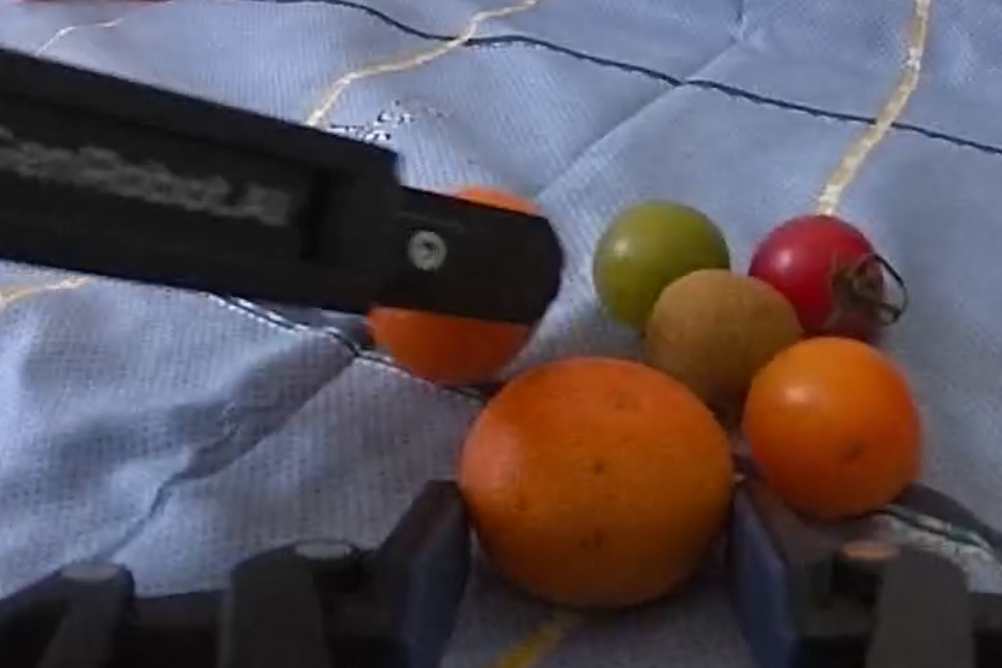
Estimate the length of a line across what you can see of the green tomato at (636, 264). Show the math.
Physical size ≈ 2.7 cm
Endpoints: (595, 293), (706, 217)
Size in pixels = √((706 - 595)² + (293 - 217)²) = 135 px
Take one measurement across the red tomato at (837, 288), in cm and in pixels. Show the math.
Physical size ≈ 2.9 cm
Endpoints: (781, 225), (879, 336)
Size in pixels = √((879 - 781)² + (336 - 225)²) = 148 px
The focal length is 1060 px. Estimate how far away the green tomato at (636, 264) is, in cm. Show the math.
Distance from the camera = focal length × physical size / size in pixels = 1060 × 2.7 / 135 = 21.2 cm
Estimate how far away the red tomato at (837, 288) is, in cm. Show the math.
Distance from the camera = focal length × physical size / size in pixels = 1060 × 2.9 / 148 = 20.8 cm
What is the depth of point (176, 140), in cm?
9.6
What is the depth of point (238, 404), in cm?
19.9
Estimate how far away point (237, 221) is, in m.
0.103
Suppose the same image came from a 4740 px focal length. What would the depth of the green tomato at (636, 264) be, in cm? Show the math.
Distance from the camera = focal length × physical size / size in pixels = 4740 × 2.7 / 135 = 94.8 cm
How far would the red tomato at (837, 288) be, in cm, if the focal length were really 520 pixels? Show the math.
Distance from the camera = focal length × physical size / size in pixels = 520 × 2.9 / 148 = 10.2 cm
